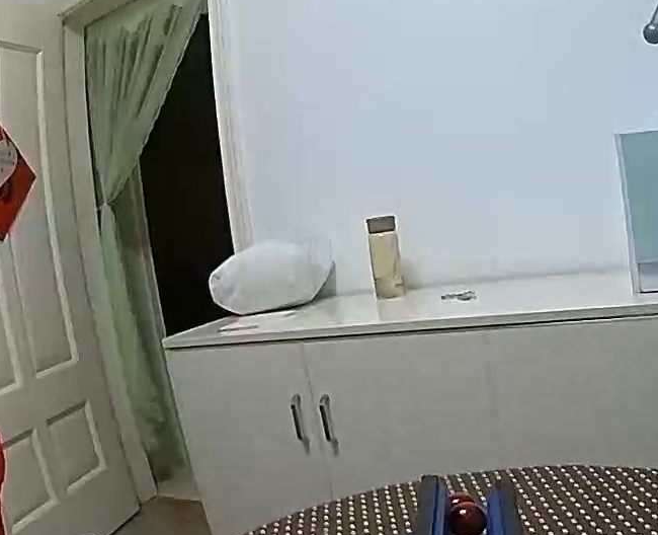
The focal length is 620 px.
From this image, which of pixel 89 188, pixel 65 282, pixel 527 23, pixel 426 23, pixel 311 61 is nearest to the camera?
pixel 527 23

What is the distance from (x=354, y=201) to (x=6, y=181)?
3.988 feet

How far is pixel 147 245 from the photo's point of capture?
2.68 metres

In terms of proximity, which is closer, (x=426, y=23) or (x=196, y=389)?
(x=196, y=389)

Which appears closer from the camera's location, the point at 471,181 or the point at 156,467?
the point at 471,181

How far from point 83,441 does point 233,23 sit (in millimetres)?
1494

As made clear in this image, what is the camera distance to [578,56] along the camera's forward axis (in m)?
1.32

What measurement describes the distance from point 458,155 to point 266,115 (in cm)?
59.0

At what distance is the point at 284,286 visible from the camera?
1.58 meters

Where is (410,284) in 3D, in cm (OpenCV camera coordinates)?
(20.7, 4.2, 159.3)

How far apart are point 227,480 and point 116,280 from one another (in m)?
1.28

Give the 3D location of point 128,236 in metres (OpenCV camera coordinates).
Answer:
(-0.852, -0.143, 2.558)

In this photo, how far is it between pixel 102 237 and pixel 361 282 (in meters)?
1.25

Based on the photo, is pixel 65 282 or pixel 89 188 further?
pixel 89 188

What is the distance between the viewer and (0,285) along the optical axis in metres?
1.86

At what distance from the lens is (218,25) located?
72.51 inches

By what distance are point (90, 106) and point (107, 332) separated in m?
0.89

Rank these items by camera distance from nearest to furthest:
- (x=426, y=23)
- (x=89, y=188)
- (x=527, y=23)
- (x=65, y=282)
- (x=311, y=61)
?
(x=527, y=23) < (x=426, y=23) < (x=311, y=61) < (x=65, y=282) < (x=89, y=188)

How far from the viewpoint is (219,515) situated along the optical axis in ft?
4.71

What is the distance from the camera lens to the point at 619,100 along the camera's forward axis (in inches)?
50.43

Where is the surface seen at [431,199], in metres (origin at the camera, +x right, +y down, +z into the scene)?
(0.251, -0.171, 1.543)

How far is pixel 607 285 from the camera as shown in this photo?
3.729 ft

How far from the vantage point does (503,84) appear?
1418 millimetres
